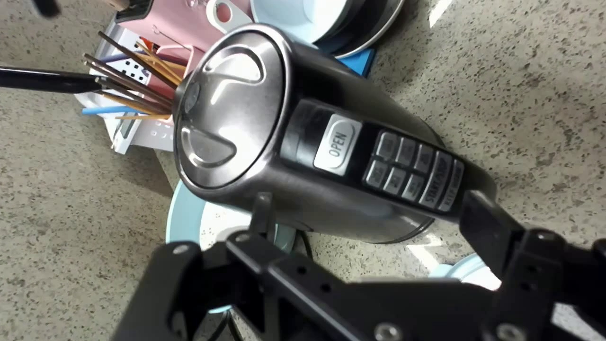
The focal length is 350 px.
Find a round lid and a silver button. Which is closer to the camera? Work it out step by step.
Round lid: at (230, 95), depth ≈ 21.3 cm
Silver button: at (396, 176), depth ≈ 17.9 cm
Depths: 17.9 < 21.3
Closer to the camera: silver button
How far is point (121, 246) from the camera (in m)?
0.493
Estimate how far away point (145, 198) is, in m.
0.612
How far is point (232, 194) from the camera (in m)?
0.201
